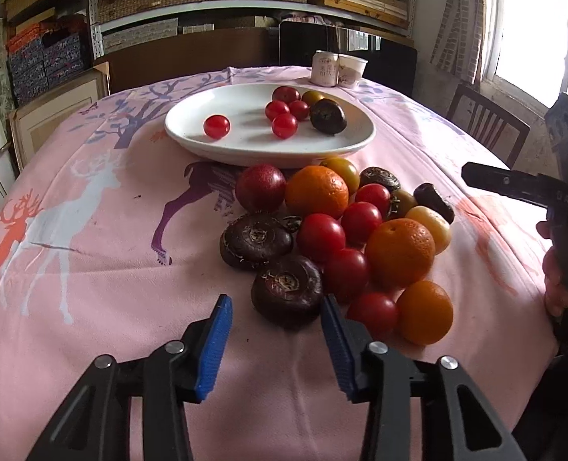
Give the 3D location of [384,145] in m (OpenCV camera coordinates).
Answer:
(0.139, -0.118, 0.307)

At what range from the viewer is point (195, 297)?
0.138m

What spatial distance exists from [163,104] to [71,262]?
0.362 meters

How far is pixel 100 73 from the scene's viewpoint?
734mm

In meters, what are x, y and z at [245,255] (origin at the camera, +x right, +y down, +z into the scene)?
(-0.022, 0.015, 0.143)

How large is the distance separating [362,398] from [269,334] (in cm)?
7.4

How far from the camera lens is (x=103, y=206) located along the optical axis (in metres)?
0.187

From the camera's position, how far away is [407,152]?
30.1 centimetres

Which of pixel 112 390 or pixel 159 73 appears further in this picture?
pixel 159 73

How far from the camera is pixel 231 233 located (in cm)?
15.0

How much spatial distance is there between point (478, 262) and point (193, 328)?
0.225 meters

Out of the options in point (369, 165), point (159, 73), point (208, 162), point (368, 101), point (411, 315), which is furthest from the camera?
point (159, 73)

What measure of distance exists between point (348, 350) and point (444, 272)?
0.444 feet

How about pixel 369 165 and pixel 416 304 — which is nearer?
pixel 416 304

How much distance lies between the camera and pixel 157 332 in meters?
0.118

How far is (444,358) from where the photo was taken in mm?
63

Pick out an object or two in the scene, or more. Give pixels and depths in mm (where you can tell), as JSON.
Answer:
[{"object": "white plate", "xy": [199, 137]}, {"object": "pink deer-print tablecloth", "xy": [111, 233], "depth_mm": 166}, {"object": "dark water chestnut", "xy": [287, 289]}]

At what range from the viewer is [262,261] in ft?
0.471
